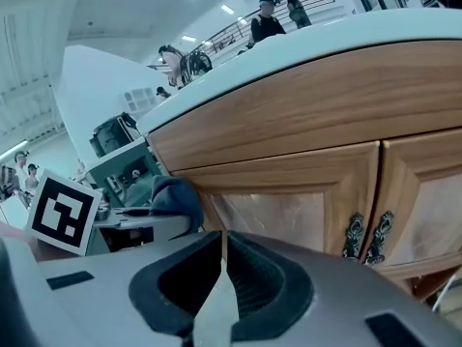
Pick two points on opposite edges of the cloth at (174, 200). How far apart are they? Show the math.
Physical span ≈ 8.8 cm
Endpoints: (152, 189), (203, 215)
Span in the image = sqrt((203 - 152)^2 + (215 - 189)^2) = 57 px
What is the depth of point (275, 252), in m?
0.068
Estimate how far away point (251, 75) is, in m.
0.113
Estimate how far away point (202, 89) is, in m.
0.140
